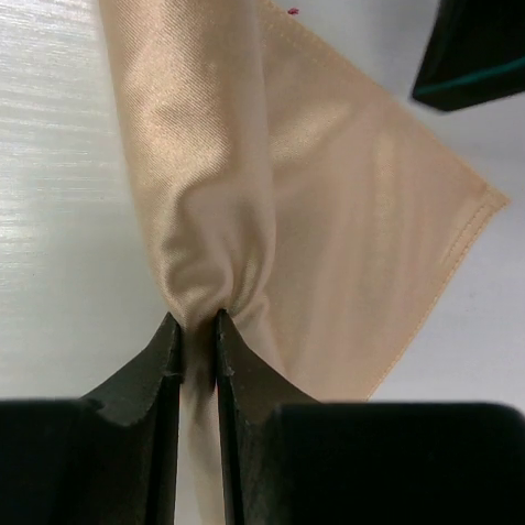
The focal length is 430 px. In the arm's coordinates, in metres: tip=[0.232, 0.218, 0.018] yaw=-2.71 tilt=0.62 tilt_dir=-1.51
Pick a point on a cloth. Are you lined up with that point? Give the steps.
Cloth: at (301, 208)
Where the gripper would land, going straight down: (197, 321)
Gap right in the picture ≈ 0.043 m
Gap up in the picture ≈ 0.035 m
Picture right, in the arm's axes = (cos(yaw), sin(yaw)) = (cos(-2.71), sin(-2.71)) = (-0.908, -0.418)
Picture up, in the arm's axes = (-sin(yaw), cos(yaw)) = (0.418, -0.908)
Move = gap right · picture right + gap up · picture up = 0.043 · (-0.908, -0.418) + 0.035 · (0.418, -0.908) = (-0.024, -0.050) m
New position = tip + move = (0.232, 0.218) + (-0.024, -0.050) = (0.208, 0.168) m
Length of the move = √((-0.024)² + (-0.050)²) = 0.055 m
Lined up (within 0.02 m)? 0.055 ≥ 0.02, so no
